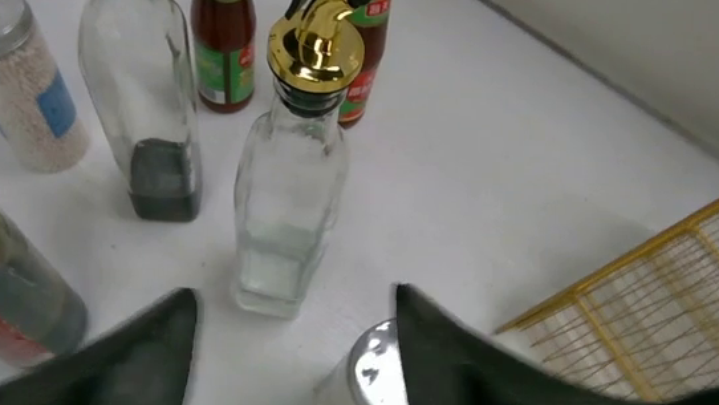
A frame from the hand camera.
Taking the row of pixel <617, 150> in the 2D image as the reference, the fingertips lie below it.
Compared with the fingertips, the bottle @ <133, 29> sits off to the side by 8cm to the left.
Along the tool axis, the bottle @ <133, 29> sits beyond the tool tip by 16cm.
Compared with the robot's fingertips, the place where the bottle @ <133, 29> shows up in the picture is higher.
